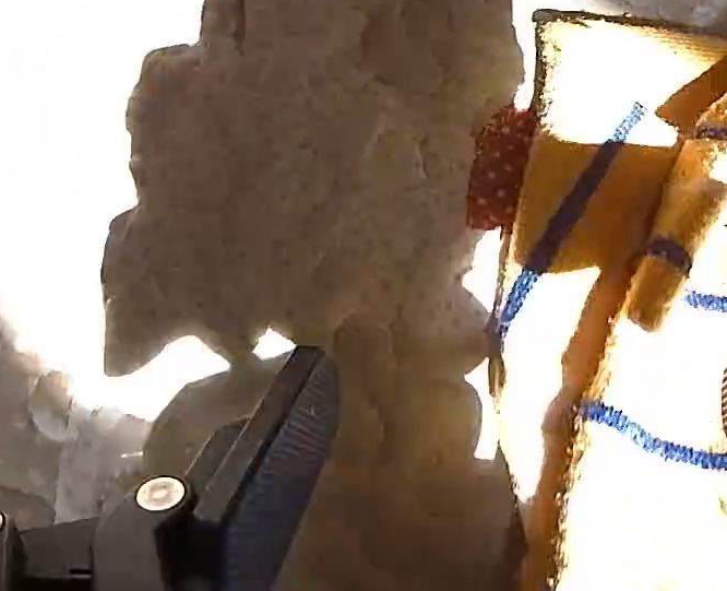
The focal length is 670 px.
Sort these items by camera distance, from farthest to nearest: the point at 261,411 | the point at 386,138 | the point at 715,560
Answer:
1. the point at 386,138
2. the point at 715,560
3. the point at 261,411

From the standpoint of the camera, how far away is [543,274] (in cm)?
15.4

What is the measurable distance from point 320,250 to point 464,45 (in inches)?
2.80

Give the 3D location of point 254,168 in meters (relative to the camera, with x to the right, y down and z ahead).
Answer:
(-0.026, -0.029, 0.155)

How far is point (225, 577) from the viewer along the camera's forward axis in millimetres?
76

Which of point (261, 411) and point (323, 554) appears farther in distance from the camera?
point (323, 554)

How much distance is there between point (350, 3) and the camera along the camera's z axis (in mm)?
168

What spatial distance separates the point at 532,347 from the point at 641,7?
12.5 centimetres

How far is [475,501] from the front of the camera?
0.508 feet

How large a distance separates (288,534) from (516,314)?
8.2 cm

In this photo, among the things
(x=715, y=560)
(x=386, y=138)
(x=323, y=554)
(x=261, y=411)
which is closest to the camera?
(x=261, y=411)

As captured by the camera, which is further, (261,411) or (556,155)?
(556,155)

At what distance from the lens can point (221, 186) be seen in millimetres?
152

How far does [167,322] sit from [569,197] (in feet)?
0.33

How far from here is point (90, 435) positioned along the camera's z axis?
0.447 feet

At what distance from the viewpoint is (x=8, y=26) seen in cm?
14.1

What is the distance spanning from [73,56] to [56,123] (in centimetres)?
1.8

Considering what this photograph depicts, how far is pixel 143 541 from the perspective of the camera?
7.5 cm

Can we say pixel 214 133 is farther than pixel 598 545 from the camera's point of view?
Yes

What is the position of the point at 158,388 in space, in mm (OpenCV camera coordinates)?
(-45, 21, 142)

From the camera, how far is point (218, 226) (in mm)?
151

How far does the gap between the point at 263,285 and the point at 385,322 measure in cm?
3.0

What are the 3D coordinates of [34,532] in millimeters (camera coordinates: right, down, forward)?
(-48, 35, 84)
